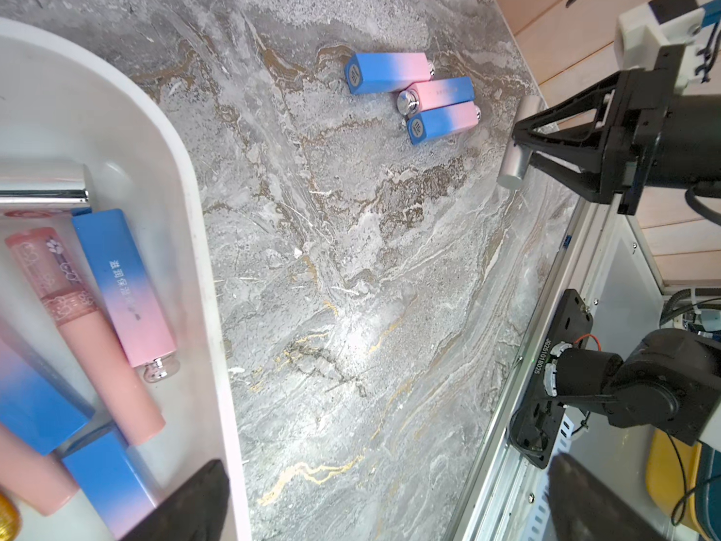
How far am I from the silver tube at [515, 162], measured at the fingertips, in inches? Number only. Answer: 10.9
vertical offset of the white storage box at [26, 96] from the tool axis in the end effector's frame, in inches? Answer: up by 3.6
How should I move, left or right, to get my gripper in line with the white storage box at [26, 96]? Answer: left
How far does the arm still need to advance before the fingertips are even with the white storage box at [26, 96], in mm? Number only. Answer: 79
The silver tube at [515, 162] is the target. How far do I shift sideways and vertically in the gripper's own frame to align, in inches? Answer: right by 4.5 and up by 1.8
